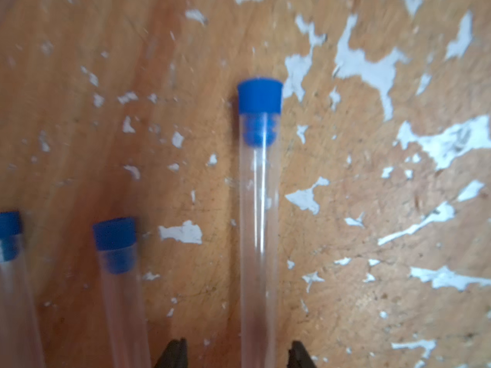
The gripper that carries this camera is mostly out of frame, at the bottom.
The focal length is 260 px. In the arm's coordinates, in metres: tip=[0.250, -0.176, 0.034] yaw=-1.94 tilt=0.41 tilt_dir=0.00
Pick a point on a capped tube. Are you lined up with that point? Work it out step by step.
Capped tube: pixel (259, 245)
Spot straight below the gripper: (246, 327)
Error right in the image ≈ 0.006 m
Error up in the image ≈ 0.035 m
Image right, in the arm's axes = (cos(yaw), sin(yaw)) = (cos(-1.94), sin(-1.94)) = (-0.361, -0.933)
Image up, in the arm's axes = (-sin(yaw), cos(yaw)) = (0.933, -0.361)
Move = error right × image right + error up × image up = 0.006 × (-0.361, -0.933) + 0.035 × (0.933, -0.361) = (0.030, -0.018) m
Goal = tip + move = (0.250, -0.176) + (0.030, -0.018) = (0.280, -0.194) m
Distance to move = √(0.030² + (-0.018)²) = 0.035 m
Lined up (within 0.02 m)? 0.035 ≥ 0.02, so no
